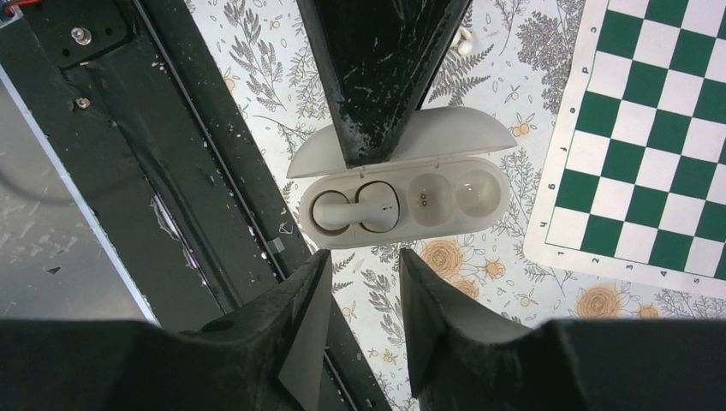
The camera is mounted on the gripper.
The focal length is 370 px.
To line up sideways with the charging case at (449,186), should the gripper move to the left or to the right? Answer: Right.
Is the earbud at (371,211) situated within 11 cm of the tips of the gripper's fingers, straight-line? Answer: Yep.
